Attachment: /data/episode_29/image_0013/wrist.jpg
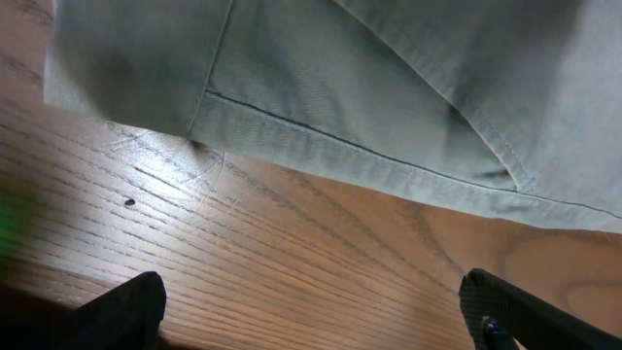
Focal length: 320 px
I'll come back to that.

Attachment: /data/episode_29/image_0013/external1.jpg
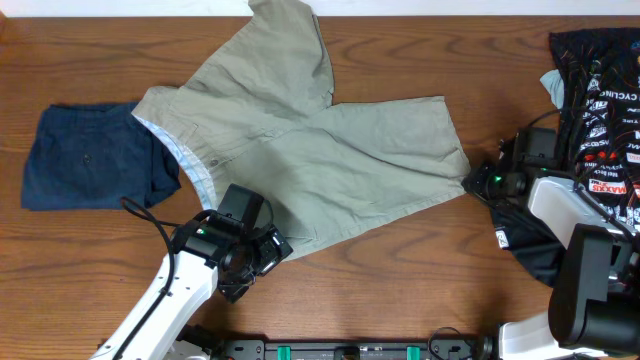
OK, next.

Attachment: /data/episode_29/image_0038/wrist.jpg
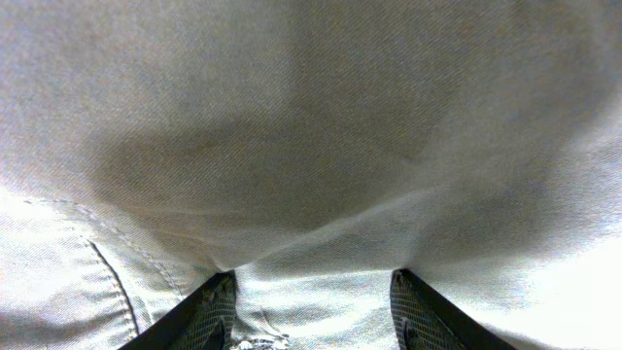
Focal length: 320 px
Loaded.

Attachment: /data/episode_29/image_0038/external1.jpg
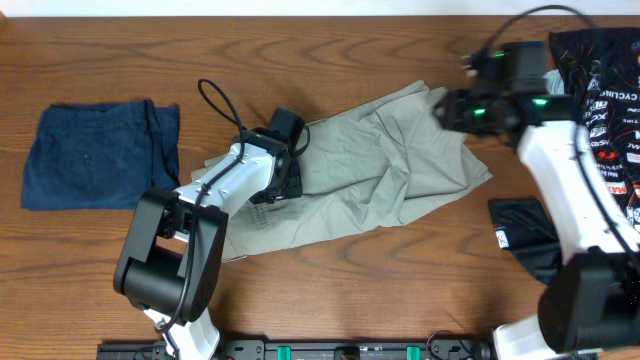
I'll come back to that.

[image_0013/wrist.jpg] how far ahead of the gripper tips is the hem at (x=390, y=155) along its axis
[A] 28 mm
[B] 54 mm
[B]
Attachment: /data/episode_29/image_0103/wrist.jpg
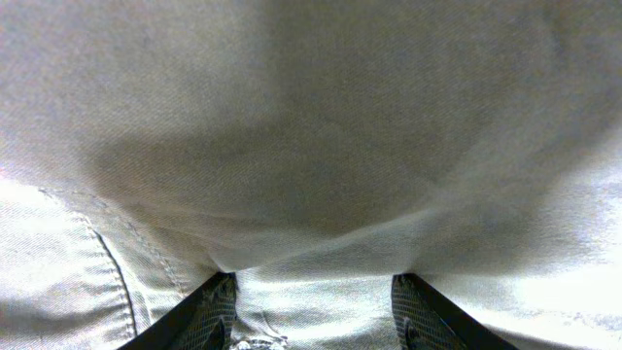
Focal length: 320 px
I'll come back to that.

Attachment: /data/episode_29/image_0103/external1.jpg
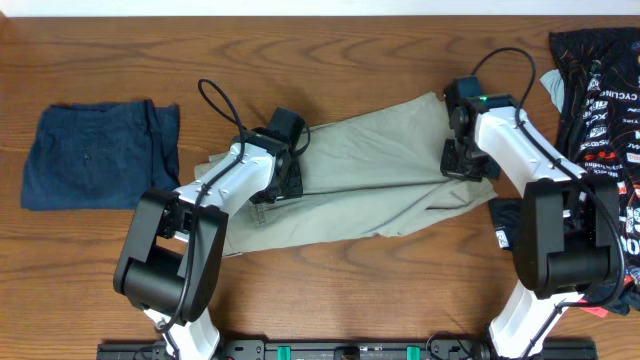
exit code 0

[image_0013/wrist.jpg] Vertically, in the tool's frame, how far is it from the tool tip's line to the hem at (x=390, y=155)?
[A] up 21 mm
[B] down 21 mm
[A]
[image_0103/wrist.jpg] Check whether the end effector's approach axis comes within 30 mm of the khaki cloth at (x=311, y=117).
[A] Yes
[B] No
[B]
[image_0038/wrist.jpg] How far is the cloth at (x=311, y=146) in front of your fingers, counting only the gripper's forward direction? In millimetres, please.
7 mm
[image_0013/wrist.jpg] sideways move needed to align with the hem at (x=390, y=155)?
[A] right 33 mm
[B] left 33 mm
[A]
